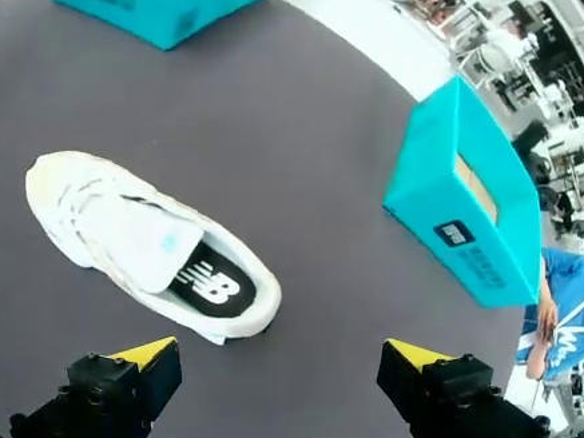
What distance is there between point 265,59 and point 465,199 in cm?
37.1

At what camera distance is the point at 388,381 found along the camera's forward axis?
0.318 feet

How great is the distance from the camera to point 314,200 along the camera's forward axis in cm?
37.4

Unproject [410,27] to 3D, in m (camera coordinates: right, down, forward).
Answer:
(1.453, -2.360, 2.619)

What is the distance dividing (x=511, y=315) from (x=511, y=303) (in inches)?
8.87

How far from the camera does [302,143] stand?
39.2 centimetres

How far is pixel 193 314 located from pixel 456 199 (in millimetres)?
342

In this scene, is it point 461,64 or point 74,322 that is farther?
point 461,64

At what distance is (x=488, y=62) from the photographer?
269.7cm

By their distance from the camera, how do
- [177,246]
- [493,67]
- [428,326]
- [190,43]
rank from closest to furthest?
[177,246], [190,43], [428,326], [493,67]

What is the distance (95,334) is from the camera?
22.3cm

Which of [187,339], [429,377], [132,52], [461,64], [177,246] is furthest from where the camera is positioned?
[461,64]

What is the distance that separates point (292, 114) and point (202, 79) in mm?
142

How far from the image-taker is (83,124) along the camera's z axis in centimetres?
26.9

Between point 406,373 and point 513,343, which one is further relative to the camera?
point 513,343

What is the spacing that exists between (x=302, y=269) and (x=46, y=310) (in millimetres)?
311

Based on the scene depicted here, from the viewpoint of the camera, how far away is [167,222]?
0.662 feet

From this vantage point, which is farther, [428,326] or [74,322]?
[428,326]

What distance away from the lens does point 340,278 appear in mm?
359

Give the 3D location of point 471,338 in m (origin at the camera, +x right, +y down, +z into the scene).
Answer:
(0.374, 0.237, 0.456)

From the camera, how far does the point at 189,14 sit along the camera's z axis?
12.19 inches

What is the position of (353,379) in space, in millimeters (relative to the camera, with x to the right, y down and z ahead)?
(85, 215, 329)

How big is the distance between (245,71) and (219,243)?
0.950ft
